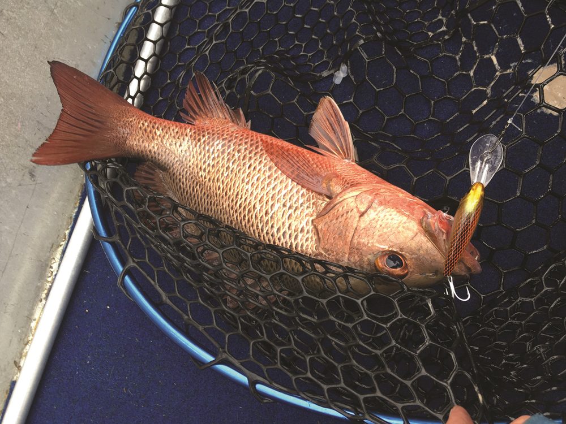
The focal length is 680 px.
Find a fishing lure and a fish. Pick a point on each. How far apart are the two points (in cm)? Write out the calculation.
Fishing lure: pixel (473, 199), depth: about 48.1 cm
Fish: pixel (258, 180), depth: about 57.7 cm
Gap across the image: about 15.5 cm
Depth gap = 57.7 - 48.1 = 9.6 cm
Total distance = sqrt(gap across the image^2 + depth gap^2) = sqrt(15.5^2 + 9.6^2) = 18.2 cm
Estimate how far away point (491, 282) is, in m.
0.676
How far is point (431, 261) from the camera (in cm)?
52.1
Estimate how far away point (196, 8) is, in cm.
78.3
